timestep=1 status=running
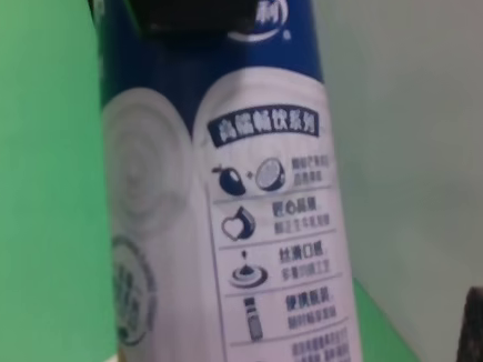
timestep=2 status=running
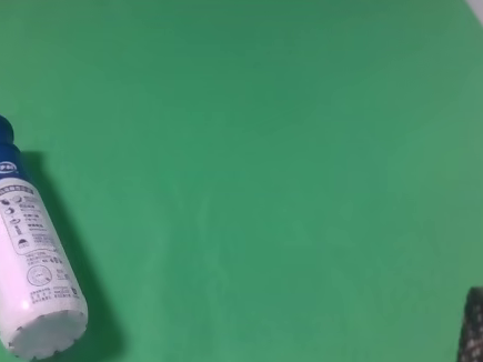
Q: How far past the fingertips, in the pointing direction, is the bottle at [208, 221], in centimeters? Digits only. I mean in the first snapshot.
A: 1.2
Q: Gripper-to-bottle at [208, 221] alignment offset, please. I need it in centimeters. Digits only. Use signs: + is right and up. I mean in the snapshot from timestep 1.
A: [0.4, 1.4]
